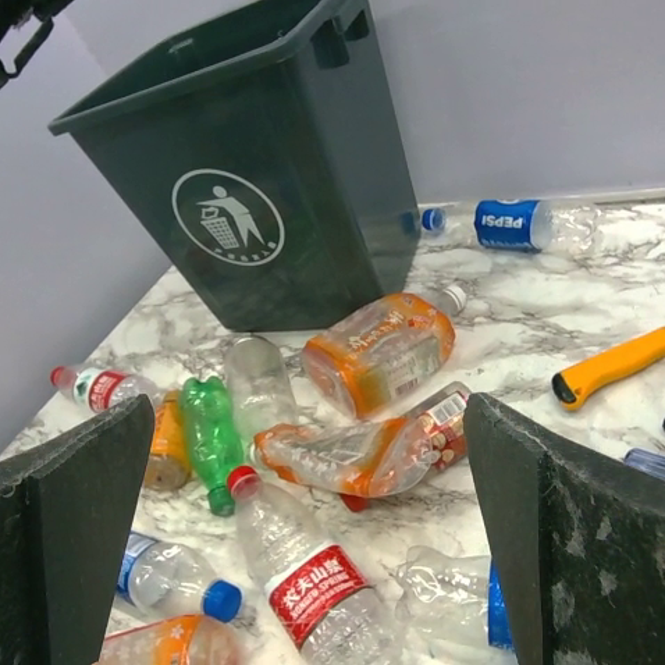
range to the yellow handle seen at <636, 354> from gripper tips - 0.443 m
lateral correction for the label seen at <305, 593> - left
claw tip to the bottle seen at <340, 625> distance - 0.300 m
